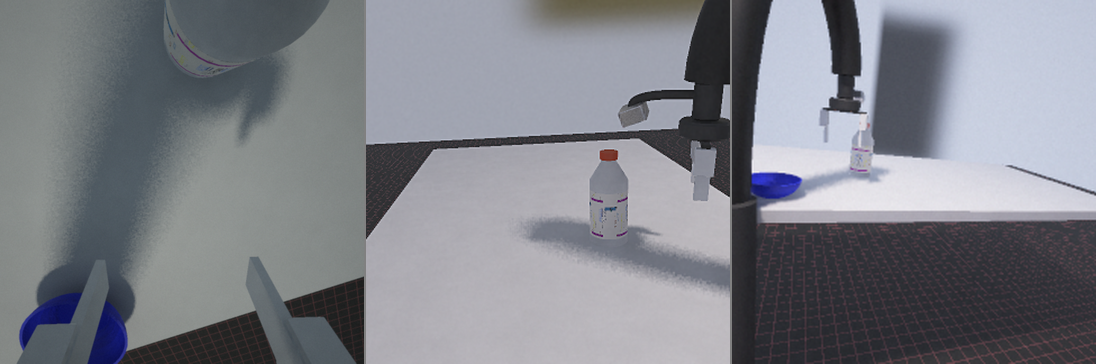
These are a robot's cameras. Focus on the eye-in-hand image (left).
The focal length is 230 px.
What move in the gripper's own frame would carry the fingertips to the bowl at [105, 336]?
8.2 cm left / 18.2 cm down / 8.9 cm forward

